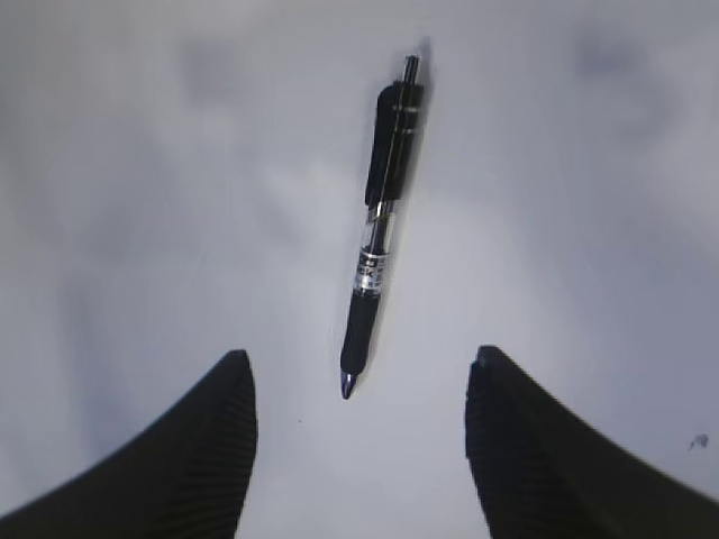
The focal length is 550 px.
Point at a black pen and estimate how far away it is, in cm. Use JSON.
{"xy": [400, 100], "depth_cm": 19.8}
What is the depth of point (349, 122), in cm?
21.7
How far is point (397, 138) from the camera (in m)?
0.202
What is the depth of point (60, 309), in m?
0.318
